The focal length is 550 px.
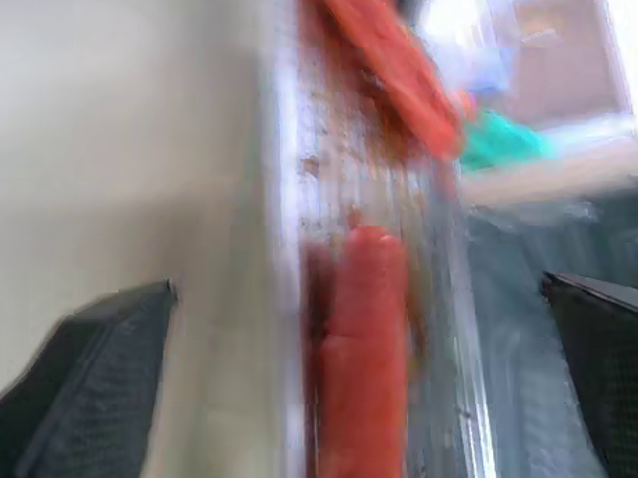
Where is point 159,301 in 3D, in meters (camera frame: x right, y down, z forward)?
(-0.027, 0.011, 0.093)

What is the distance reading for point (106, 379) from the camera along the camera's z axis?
7.0cm

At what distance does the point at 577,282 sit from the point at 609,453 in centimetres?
2.8

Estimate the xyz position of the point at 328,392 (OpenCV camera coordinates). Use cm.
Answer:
(0.2, 3.1, 11.0)

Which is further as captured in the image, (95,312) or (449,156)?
(449,156)

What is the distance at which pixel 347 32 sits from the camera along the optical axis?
0.16 metres

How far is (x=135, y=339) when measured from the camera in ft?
0.27

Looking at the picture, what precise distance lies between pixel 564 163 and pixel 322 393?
249mm

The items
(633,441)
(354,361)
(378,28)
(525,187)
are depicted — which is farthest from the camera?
(525,187)

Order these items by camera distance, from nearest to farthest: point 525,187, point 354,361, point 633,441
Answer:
point 633,441 < point 354,361 < point 525,187

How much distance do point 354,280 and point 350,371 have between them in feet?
0.06

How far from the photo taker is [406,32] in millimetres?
164

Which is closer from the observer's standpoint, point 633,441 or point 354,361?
point 633,441

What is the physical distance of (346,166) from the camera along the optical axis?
159 mm

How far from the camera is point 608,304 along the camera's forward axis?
78 mm

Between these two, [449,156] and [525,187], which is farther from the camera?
[525,187]

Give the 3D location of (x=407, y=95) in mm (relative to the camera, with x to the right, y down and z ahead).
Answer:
(27, -44, 168)

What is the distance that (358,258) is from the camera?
11.9 cm

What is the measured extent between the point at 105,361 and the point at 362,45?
0.12 meters

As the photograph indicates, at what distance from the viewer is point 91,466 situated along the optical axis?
0.07 meters

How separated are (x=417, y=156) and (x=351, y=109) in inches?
1.47

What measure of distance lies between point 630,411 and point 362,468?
49 millimetres

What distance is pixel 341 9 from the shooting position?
15.1 centimetres
